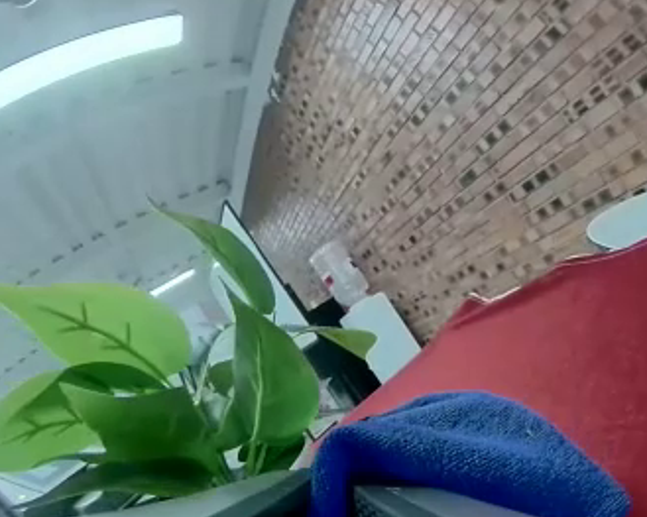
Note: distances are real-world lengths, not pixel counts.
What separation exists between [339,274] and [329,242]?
0.24m

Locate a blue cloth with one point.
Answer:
(463, 451)

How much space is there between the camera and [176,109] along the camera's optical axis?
241.6cm

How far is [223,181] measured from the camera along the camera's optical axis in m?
3.78

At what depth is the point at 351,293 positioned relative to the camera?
2.06 meters

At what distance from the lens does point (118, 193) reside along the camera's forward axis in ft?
8.91

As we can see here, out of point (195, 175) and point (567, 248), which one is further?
point (195, 175)

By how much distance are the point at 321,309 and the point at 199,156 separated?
2098mm

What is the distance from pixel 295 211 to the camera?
104.42 inches

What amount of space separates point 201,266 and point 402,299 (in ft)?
13.05

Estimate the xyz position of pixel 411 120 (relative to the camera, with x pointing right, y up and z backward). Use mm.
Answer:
(430, 699, -1449)

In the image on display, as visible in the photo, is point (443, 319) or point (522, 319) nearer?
point (522, 319)

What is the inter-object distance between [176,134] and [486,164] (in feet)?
8.57

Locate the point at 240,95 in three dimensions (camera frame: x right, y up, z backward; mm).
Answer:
(-765, 1554, -2716)

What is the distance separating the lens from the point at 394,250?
1918 millimetres

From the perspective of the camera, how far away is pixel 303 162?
2276mm

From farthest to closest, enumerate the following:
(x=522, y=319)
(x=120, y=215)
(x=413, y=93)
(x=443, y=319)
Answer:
1. (x=120, y=215)
2. (x=443, y=319)
3. (x=413, y=93)
4. (x=522, y=319)

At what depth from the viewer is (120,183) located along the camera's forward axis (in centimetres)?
263.9
